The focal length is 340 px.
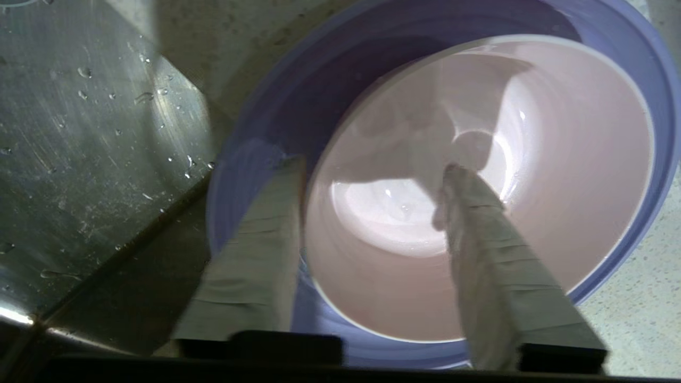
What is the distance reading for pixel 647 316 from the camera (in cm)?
24.0

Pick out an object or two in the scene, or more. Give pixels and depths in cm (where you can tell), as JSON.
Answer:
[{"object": "wider lilac plate", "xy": [265, 107]}, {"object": "speckled counter", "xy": [639, 319], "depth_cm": 24.2}, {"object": "pale pink bowl", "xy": [495, 159]}, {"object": "sink wall", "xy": [80, 133]}]

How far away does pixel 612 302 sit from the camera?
233 mm
